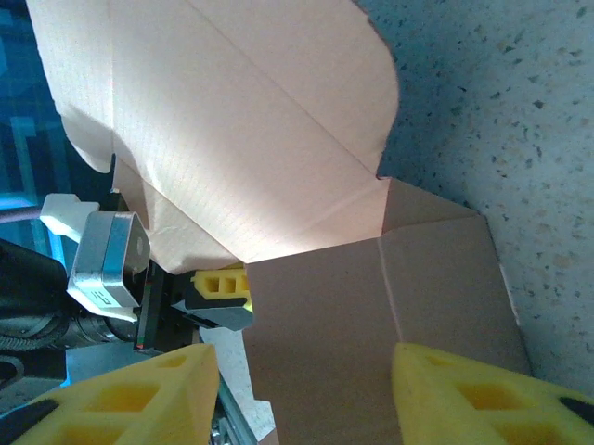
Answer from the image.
In the tool frame, the up-or-down offset from the tool line to the cardboard seen at 335,308 is 0.9 cm up.
From the viewpoint of this photo, the cardboard seen at 335,308 is 9.9 cm away.
